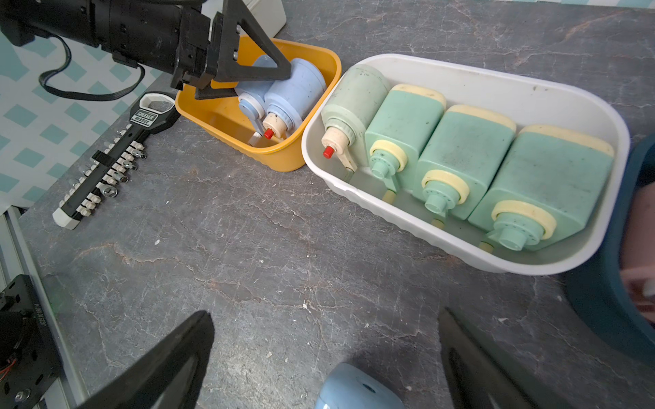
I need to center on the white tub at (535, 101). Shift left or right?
To reach the white tub, the hand has to go right.
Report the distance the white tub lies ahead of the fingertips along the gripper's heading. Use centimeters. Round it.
Measured along the approach axis, the fingertips are short of the white tub by 17 cm.
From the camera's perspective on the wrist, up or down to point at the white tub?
Judging by the wrist camera, the tool tip reaches alignment with the white tub by moving up.
